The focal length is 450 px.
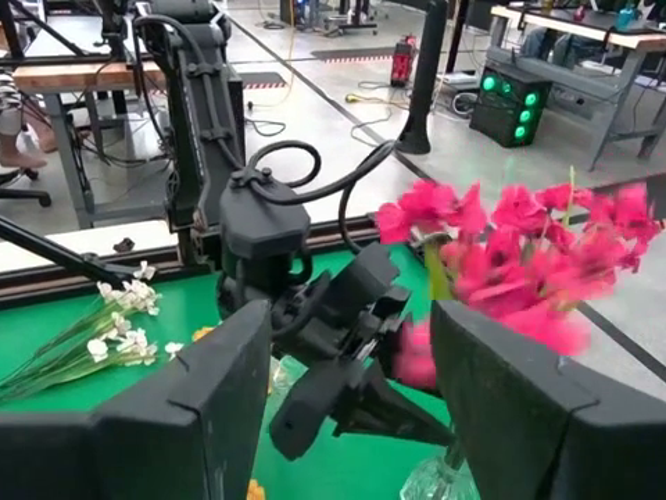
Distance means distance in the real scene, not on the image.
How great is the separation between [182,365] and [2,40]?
229.5 cm

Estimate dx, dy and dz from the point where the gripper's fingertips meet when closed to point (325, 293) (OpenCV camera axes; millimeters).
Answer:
(-9, 16, 236)

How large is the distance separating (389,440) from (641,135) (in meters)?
3.70

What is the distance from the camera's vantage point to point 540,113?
11.513ft

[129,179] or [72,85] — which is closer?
[72,85]

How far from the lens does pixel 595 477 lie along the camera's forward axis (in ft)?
0.19

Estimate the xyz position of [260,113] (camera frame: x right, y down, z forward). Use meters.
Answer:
(-0.612, -1.139, 3.692)

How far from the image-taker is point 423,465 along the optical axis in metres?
0.44

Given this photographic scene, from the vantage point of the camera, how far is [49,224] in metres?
2.11

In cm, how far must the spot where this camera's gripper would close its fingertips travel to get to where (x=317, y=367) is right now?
19.5

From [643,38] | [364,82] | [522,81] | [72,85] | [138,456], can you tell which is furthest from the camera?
[364,82]

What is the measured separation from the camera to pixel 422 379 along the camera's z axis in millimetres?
379

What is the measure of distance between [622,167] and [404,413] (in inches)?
147.16

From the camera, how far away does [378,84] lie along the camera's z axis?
4.55 metres

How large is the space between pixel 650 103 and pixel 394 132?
2.13 meters

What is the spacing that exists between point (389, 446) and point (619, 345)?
1.83 m

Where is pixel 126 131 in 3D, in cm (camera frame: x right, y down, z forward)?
(-126.2, -72.6, 264.5)

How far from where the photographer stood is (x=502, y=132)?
356.4 centimetres

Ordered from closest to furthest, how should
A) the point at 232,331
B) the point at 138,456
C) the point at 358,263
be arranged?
1. the point at 138,456
2. the point at 232,331
3. the point at 358,263

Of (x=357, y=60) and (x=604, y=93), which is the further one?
(x=357, y=60)

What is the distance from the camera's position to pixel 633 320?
206.3cm

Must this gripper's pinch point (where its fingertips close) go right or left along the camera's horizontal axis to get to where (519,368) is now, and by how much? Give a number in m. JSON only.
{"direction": "right", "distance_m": 0.026}

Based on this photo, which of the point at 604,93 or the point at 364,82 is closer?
the point at 604,93

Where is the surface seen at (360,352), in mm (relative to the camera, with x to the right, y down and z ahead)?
(19, 75, 333)

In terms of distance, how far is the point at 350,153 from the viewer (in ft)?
10.50

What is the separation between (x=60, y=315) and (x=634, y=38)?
338.8cm

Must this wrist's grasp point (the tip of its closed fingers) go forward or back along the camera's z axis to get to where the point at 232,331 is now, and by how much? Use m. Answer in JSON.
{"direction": "back", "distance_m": 0.025}
